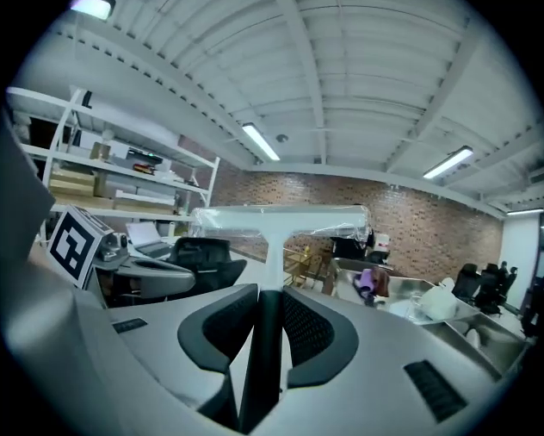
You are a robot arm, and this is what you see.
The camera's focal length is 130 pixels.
### Compare the depth of the surface at (311, 240) and the surface at (349, 141). Which is farther?
surface at (311, 240)

### depth of the surface at (188, 130)
Answer in m.
2.20

### How far away does the surface at (193, 176) sit from the point where this was shot? Answer in m.
2.48

### Depth to the surface at (301, 145), please. Answer in m.
3.16

### Let me check the distance from the surface at (326, 122) to the surface at (361, 173). Answer in m.
1.83

### What's the distance to the surface at (326, 122) from the camera position? Answer in m.
2.15

